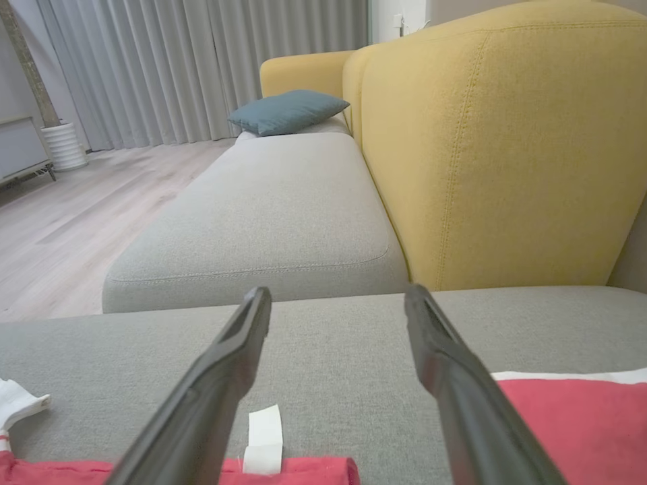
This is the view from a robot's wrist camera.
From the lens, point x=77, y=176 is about 2757 mm away.
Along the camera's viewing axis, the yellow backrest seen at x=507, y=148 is 412 mm out.
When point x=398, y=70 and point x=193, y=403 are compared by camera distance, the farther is point x=398, y=70.
